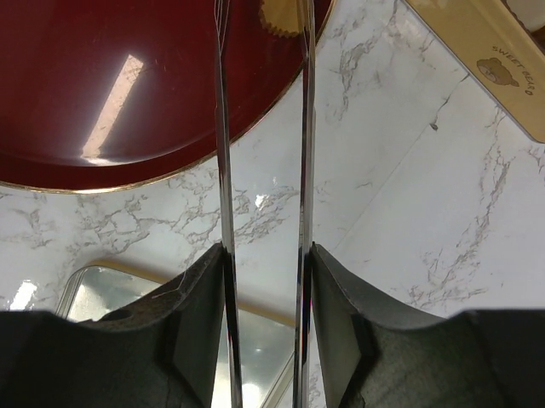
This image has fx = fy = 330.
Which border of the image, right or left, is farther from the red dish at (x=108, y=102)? Right.
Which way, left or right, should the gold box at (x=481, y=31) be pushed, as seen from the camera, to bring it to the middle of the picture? Left.
